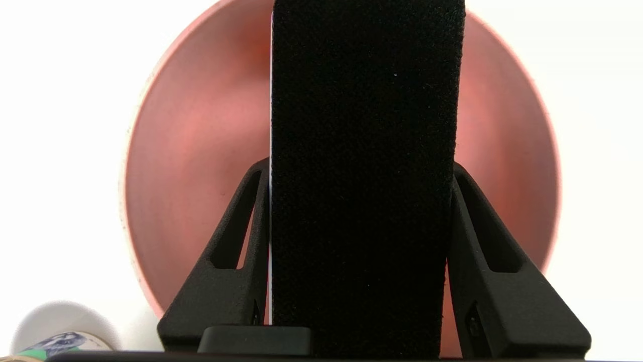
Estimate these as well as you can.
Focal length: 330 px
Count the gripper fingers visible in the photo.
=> Two.
Farther one, the spot at column 364, row 176 or the point at column 148, row 258? Answer in a sentence.
=> The point at column 148, row 258 is the more distant one.
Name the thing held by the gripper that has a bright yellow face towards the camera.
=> Nothing yellow is held; the held block's face is black.
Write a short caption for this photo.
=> Gripper holding a black block over a pink bowl
